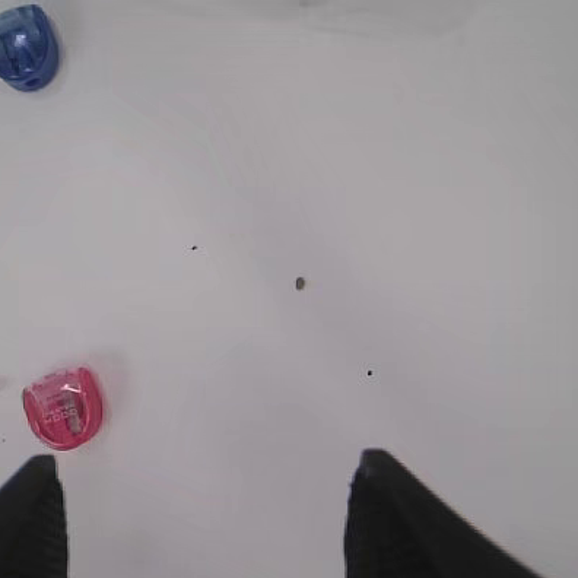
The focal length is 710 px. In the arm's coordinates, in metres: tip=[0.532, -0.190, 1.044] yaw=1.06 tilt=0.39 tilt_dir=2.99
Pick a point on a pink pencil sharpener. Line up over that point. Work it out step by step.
Pink pencil sharpener: pixel (62, 402)
Where the gripper would land: (262, 341)
Error right in the image ≈ -0.102 m
Error up in the image ≈ -0.031 m
Image right, in the arm's axes = (cos(yaw), sin(yaw)) = (cos(1.06), sin(1.06)) = (0.489, 0.872)
Image up, in the arm's axes = (-sin(yaw), cos(yaw)) = (-0.872, 0.489)
Move = error right * image right + error up * image up = -0.102 * (0.489, 0.872) + (-0.031) * (-0.872, 0.489) = (-0.023, -0.104) m
Target = tip + move = (0.532, -0.190) + (-0.023, -0.104) = (0.509, -0.294) m
Distance to move = sqrt((-0.023)^2 + (-0.104)^2) = 0.107 m
Lined up before the move (within 0.02 m)? 0.107 >= 0.02, so no
